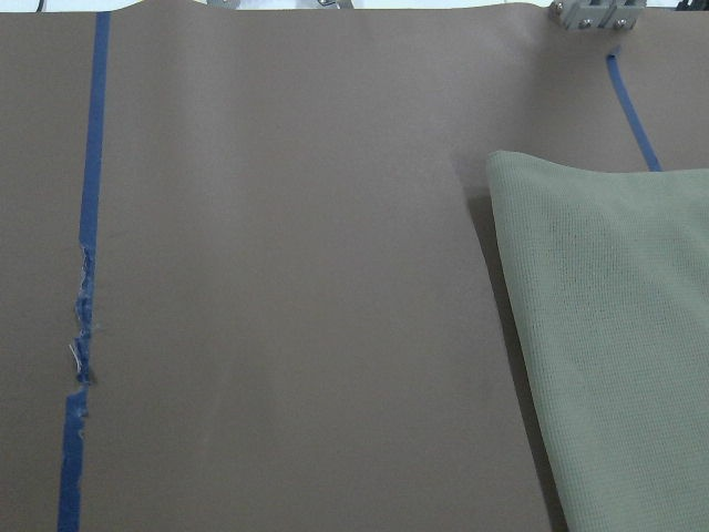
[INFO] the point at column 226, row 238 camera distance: 12.5 in
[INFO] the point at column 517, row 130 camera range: 15.1 in
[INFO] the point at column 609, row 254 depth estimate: 13.6 in
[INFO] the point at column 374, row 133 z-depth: 14.4 in
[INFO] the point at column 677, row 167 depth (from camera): 15.2 in
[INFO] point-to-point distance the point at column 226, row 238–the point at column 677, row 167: 13.2 in
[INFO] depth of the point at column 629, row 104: 16.0 in
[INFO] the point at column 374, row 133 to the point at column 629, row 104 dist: 8.3 in
